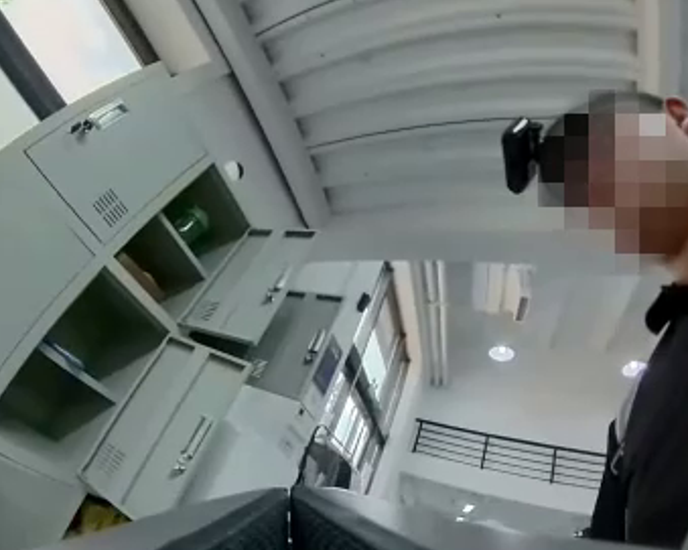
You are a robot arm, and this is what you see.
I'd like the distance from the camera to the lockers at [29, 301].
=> 0.41 m.
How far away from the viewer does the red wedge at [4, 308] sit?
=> No red wedge in view, so I can't say.
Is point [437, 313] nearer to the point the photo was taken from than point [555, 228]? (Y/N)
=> N.
